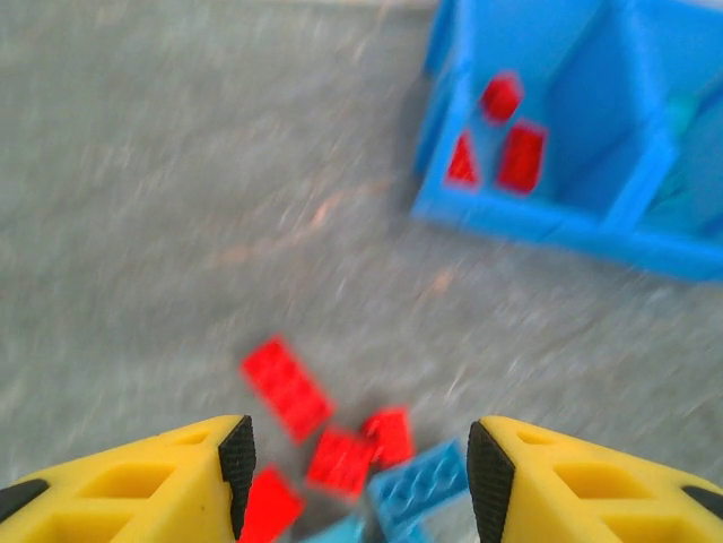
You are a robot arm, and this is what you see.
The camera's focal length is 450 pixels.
**Question:** If the red lego seen at (275, 372) and the blue sloped lego seen at (404, 492) are sorted by x with reverse=False, which ends up last, the blue sloped lego seen at (404, 492) or the red lego seen at (275, 372)? Answer in JSON.
**Answer:** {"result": "the blue sloped lego"}

**Question:** When passing the red lego seen at (275, 372) over to the blue sloped lego seen at (404, 492), does the object travel rightward in the photo? Answer in JSON.
**Answer:** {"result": "yes"}

